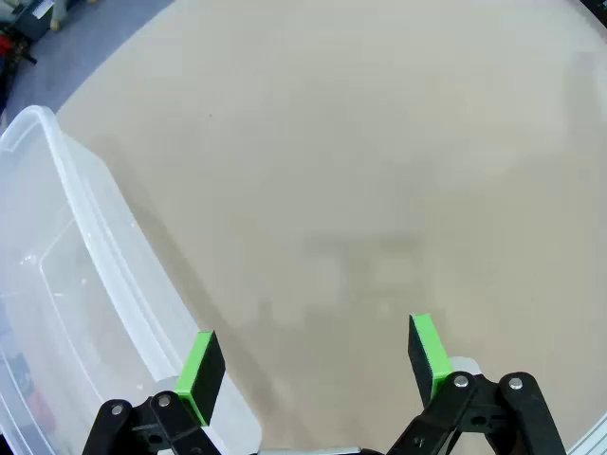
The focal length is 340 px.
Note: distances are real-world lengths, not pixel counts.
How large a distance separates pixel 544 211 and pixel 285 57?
0.825ft

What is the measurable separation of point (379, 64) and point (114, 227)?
24.2 cm

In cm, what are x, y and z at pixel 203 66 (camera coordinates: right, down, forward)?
(-9.3, -15.5, 28.7)

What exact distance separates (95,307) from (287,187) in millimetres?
212

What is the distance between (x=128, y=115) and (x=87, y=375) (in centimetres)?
26.2

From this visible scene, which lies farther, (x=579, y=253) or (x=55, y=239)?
(x=55, y=239)

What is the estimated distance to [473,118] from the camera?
0.24 metres

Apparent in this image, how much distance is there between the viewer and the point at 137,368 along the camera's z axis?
0.864 feet

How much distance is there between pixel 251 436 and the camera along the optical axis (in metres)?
0.22

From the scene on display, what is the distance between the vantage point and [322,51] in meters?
0.27

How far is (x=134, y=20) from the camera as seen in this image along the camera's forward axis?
1231 millimetres

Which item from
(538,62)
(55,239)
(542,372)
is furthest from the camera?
(55,239)

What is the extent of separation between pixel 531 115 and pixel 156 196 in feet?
1.08

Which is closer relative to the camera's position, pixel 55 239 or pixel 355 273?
pixel 355 273

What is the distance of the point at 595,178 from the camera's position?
217 millimetres

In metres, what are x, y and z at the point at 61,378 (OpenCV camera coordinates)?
(-0.258, 0.156, 0.278)

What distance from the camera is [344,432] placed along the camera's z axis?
9.09 inches

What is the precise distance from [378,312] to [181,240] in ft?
0.54

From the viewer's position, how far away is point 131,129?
0.962ft

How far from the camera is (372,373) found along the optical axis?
0.23 meters

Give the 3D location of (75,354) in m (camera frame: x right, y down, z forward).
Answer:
(-0.229, 0.123, 0.278)

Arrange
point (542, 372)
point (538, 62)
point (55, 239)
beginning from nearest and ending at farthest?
point (542, 372) → point (538, 62) → point (55, 239)
